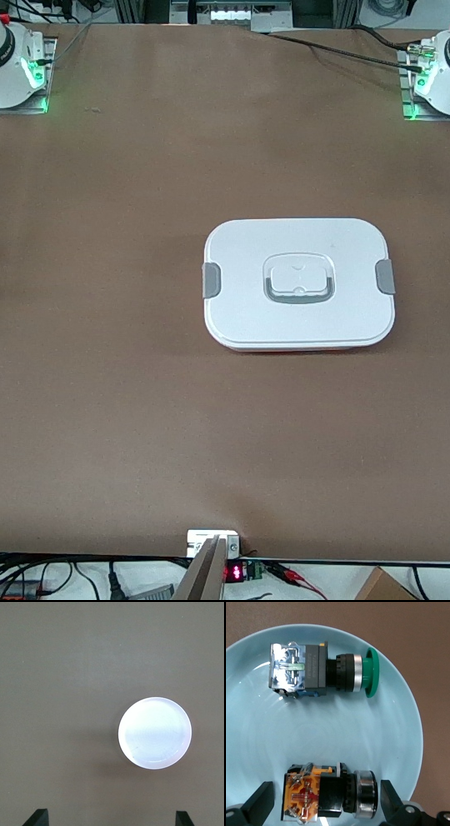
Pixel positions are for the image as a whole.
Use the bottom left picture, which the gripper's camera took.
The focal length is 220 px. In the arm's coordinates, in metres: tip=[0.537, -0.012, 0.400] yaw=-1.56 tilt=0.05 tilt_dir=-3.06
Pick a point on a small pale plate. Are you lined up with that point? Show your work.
Small pale plate: at (155, 733)
Spot straight below the gripper: (121, 734)
Offset right in the image ≈ 0.086 m
Offset up in the image ≈ 0.001 m
Image right, in the arm's axes = (cos(yaw), sin(yaw)) = (cos(-1.56), sin(-1.56)) = (0.011, -1.000)
Image up, in the arm's axes = (-sin(yaw), cos(yaw)) = (1.000, 0.011)
Move = offset right * image right + offset up * image up = 0.086 * (0.011, -1.000) + 0.001 * (1.000, 0.011) = (0.002, -0.086) m
Target = tip + move = (0.537, -0.012) + (0.002, -0.086) = (0.539, -0.098) m
Length of the move = sqrt(0.002^2 + (-0.086)^2) = 0.086 m
Lined up (within 0.02 m)? 0.086 >= 0.02, so no
